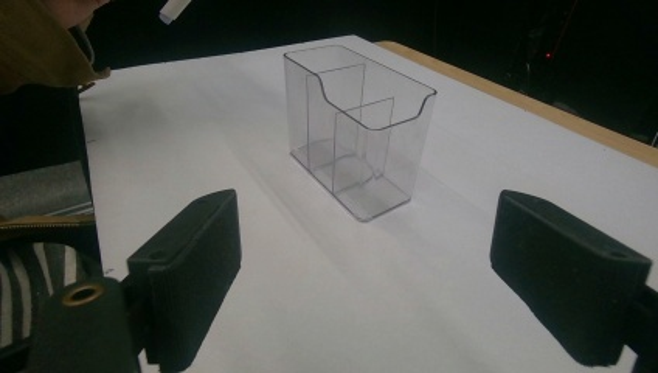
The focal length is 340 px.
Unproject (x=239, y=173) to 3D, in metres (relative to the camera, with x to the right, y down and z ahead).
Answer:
(-0.085, -0.012, 0.324)

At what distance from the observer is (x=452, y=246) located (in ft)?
0.862

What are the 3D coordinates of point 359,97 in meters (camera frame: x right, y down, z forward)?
(0.028, -0.082, 0.311)

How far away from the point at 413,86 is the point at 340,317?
0.175m

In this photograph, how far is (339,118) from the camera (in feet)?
0.817

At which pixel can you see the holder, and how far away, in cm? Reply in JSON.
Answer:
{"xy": [357, 123], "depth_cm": 23.1}

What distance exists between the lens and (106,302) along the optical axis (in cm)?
5.5

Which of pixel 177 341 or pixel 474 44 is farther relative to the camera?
pixel 474 44

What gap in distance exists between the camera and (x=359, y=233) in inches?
10.55

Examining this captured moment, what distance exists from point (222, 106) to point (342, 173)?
0.238 m

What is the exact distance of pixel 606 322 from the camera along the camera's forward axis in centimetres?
6.5

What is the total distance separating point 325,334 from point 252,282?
0.201 feet

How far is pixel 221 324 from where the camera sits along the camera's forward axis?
203mm

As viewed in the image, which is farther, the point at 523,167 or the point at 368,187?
the point at 523,167

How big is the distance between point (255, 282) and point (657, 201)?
1.233 ft

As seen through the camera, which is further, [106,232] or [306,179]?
[306,179]

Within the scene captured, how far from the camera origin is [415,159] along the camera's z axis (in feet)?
0.879

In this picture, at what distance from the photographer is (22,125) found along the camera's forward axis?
105.9 centimetres
